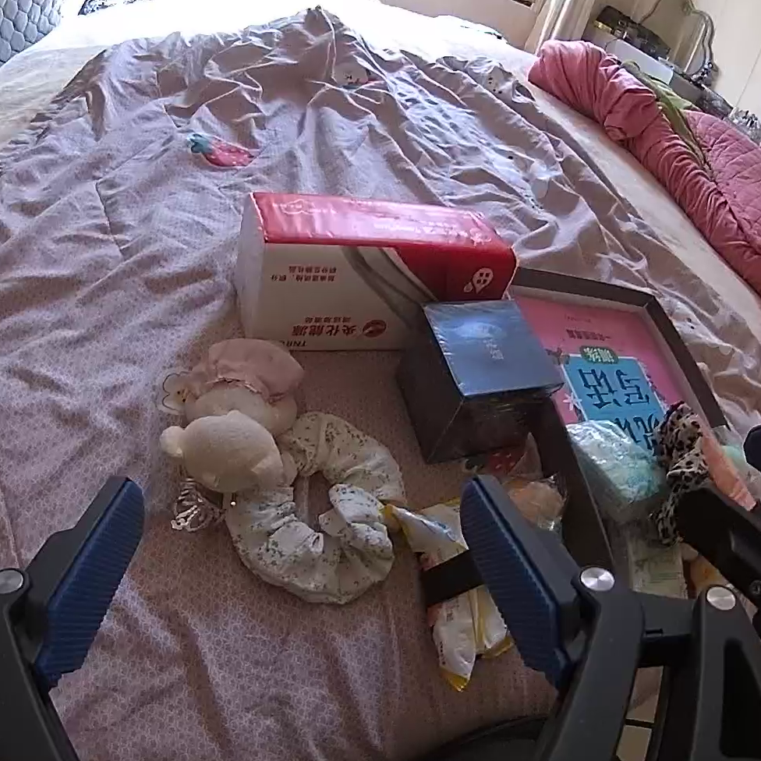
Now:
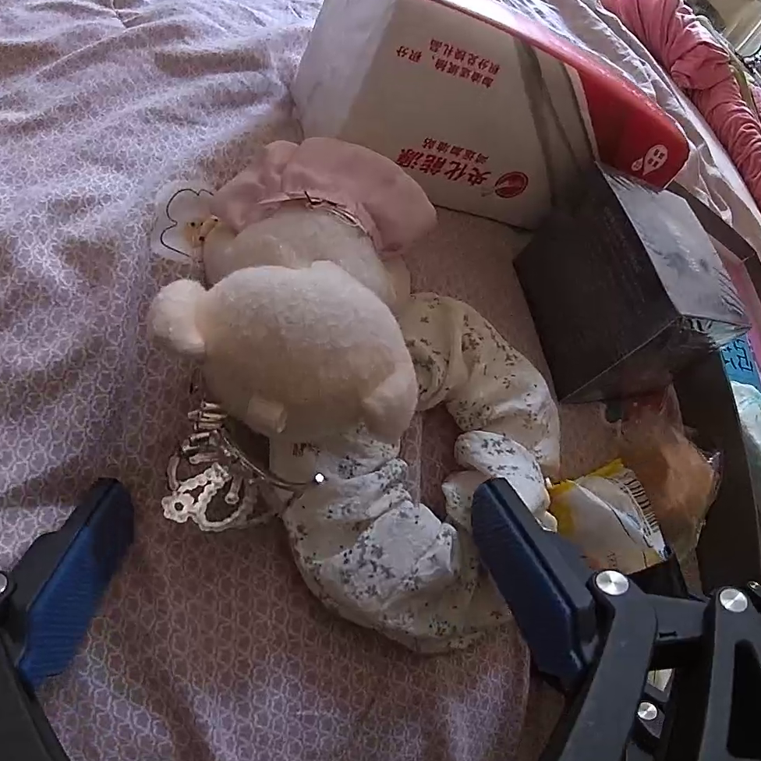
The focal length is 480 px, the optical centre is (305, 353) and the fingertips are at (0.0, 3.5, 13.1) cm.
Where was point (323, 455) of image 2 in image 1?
[251, 502]
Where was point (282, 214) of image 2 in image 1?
[215, 389]
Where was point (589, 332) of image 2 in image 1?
[429, 414]
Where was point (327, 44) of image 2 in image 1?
[244, 262]
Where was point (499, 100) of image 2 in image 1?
[343, 286]
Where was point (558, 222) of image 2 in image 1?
[411, 344]
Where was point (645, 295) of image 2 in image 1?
[448, 387]
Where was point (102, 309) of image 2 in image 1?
[137, 440]
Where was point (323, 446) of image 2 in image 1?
[250, 498]
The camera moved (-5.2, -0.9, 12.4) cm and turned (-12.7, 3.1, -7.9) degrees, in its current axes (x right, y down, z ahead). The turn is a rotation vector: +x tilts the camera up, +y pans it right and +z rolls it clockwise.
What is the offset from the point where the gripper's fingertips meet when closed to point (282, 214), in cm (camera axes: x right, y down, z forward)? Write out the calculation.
Same point in image 1: (215, 389)
Lens distortion: small
Corrected for the turn = (215, 389) rotated by (12.7, -3.1, 7.9) degrees = (190, 267)
Disparity in x = 190 - 282 = -92 px
Pixels from centre = 190 - 305 = -115 px
Depth = (focal length * move right - pixels from centre * move ahead) / disparity = (480 * (-5.2) - (-115) * 12.4) / (-92) = (-2496 - (-1426)) / (-92) = -1070 / (-92) = 11.6 cm
Right of the camera = (x - centre x) * depth / focal length = (282 - 305) * 11.6 / 480 = -0.6 cm
Down from the camera = (y - centre y) * depth / focal length = (214 - 353) * 11.6 / 480 = -3.4 cm
From the fingertips = (right, down, depth) - fingertips = (-0.6, -3.4, 11.6) - (0.0, 3.5, 13.1) = (-0.6, -6.9, -1.5) cm
Between the fingers? no
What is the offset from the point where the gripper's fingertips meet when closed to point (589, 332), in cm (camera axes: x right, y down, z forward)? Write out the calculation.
Same point in image 1: (429, 414)
Lens distortion: too large to triangulate
Depth ≈ 16.3 cm
Right of the camera ≈ 11.0 cm
Down from the camera ≈ -0.8 cm
From the fingertips = (right, down, depth) - fingertips = (11.0, -0.8, 16.3) - (0.0, 3.5, 13.1) = (11.0, -4.3, 3.2) cm
Between the fingers? no
